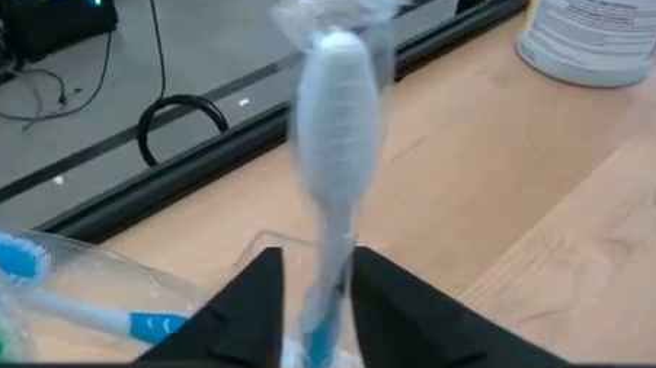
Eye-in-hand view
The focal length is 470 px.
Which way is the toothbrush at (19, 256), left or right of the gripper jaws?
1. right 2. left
2. left
